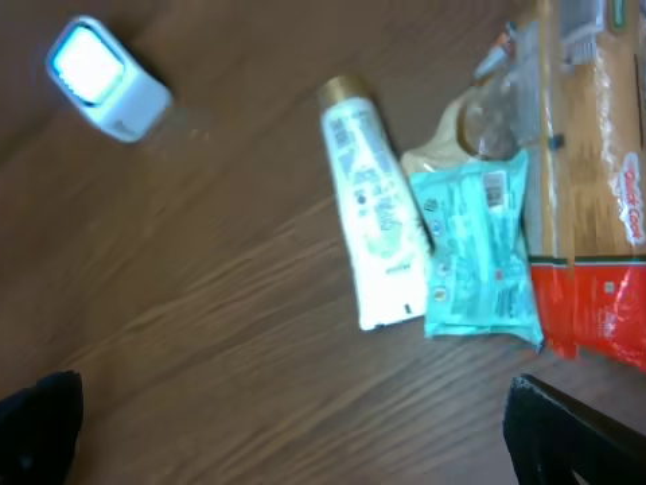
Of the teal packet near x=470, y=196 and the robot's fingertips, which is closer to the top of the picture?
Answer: the teal packet near x=470, y=196
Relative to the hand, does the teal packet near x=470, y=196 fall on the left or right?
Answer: right
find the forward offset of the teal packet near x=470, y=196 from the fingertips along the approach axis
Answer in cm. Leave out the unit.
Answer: 22.5
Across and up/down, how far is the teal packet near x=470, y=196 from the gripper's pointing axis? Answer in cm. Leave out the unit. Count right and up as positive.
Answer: (12.7, -2.9)
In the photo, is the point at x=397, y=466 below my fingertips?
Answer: yes
